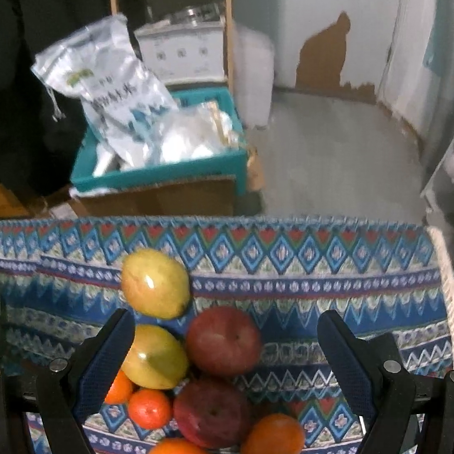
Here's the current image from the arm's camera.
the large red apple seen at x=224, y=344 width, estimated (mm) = 70
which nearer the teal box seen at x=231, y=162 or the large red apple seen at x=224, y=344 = large red apple
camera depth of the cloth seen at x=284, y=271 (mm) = 305
